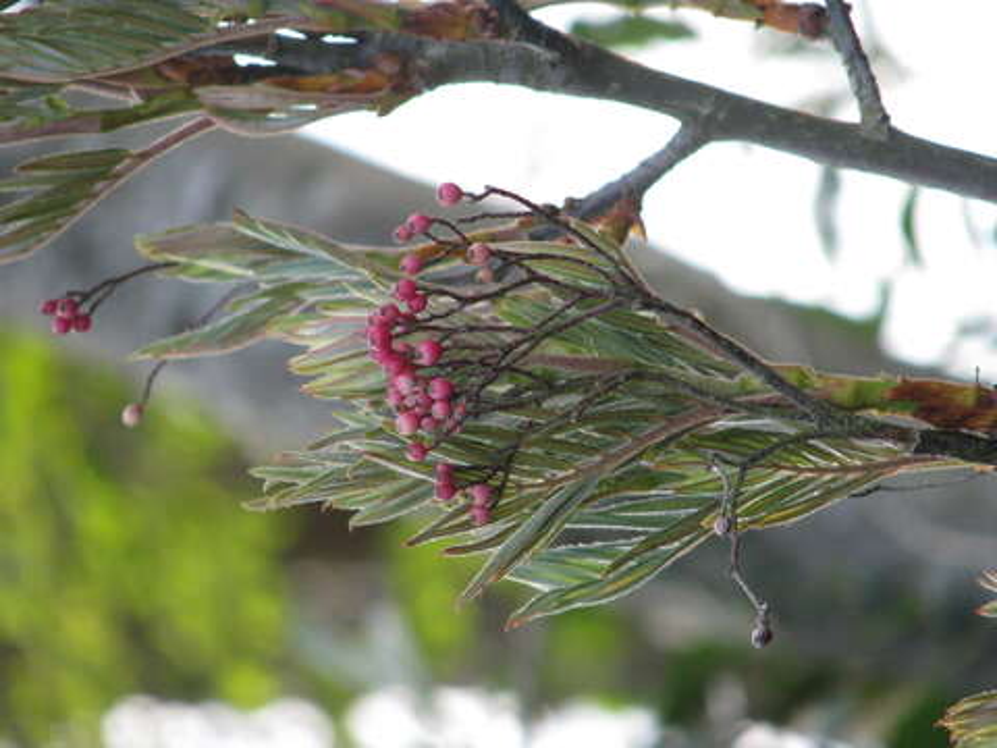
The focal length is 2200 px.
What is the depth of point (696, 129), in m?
0.499
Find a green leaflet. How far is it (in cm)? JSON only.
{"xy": [221, 333], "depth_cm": 52.3}
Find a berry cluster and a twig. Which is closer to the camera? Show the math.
Berry cluster: pixel (420, 366), depth ≈ 46.1 cm
Twig: pixel (644, 173), depth ≈ 51.0 cm
Depths: 46.1 < 51.0
Closer to the camera: berry cluster
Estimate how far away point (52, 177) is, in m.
0.520
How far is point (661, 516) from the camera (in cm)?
50.2
